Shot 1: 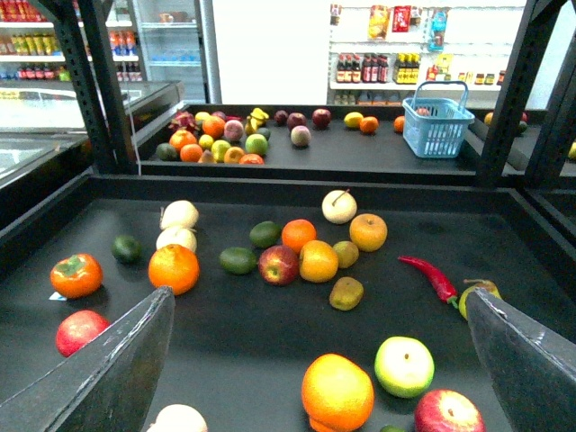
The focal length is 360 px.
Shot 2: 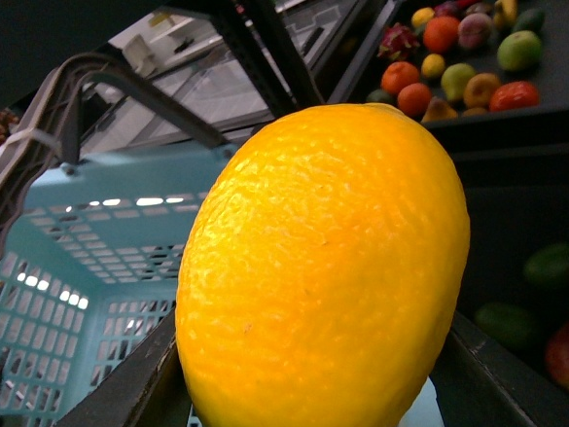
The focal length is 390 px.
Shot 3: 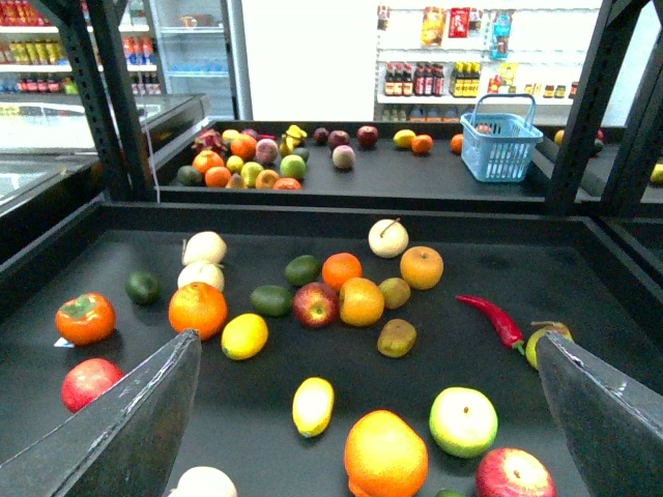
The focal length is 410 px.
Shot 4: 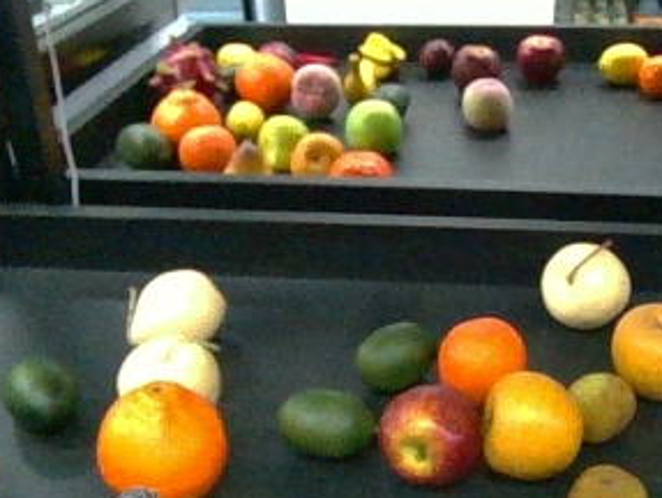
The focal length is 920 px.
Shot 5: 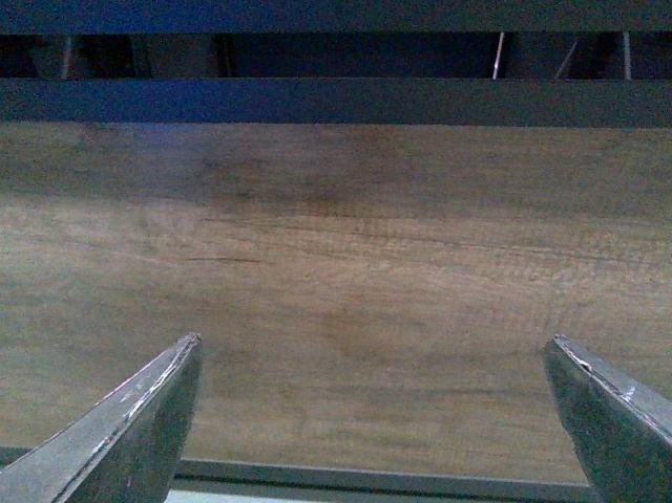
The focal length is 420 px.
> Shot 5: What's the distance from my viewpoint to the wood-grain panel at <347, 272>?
Estimated at 34.1 cm.
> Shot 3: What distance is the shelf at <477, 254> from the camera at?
It's 95.7 cm away.
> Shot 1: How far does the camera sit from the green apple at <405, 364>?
Close to 50.2 cm.
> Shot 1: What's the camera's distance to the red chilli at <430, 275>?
Looks like 73.7 cm.
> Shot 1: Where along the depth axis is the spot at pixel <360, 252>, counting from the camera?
I'd say 83.5 cm.
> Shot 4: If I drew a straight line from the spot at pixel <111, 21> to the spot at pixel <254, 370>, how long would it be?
approx 112.5 cm
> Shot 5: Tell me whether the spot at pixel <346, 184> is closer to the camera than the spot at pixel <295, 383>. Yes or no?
yes
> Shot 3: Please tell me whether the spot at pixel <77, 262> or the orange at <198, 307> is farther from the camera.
The more distant is the spot at pixel <77, 262>.
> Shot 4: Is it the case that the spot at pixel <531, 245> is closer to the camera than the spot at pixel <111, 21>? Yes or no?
yes
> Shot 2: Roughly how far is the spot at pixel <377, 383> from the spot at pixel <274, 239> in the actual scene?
About 2.9 cm, straight-line.
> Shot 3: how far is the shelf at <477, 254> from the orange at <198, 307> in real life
About 62.9 cm.
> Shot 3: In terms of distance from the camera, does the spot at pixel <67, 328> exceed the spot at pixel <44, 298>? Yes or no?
no
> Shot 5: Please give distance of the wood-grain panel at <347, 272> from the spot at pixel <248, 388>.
Close to 18.1 cm.
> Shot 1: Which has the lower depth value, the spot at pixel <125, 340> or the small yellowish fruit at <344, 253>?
The spot at pixel <125, 340> is closest.
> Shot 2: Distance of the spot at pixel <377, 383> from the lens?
6.3 cm.
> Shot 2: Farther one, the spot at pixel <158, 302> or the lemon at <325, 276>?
The spot at pixel <158, 302> is the more distant one.
